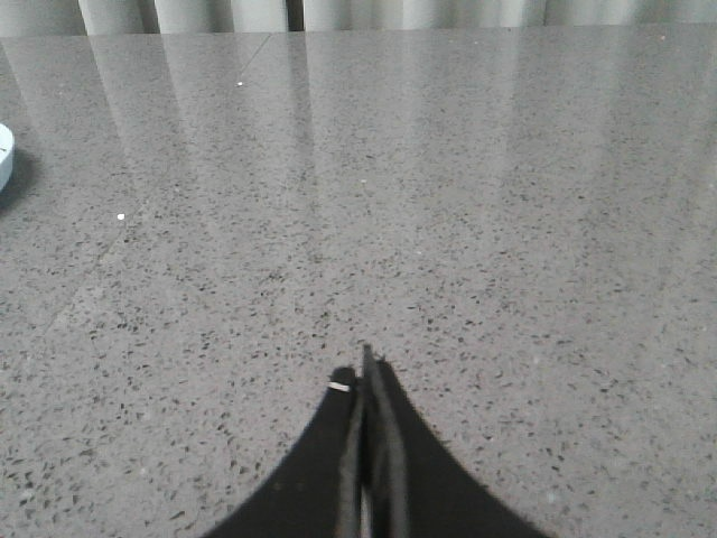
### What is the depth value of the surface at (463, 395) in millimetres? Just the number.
185

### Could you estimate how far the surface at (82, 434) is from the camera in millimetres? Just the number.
176

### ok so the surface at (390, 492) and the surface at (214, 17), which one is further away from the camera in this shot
surface at (214, 17)

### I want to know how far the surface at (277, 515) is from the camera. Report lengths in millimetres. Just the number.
65

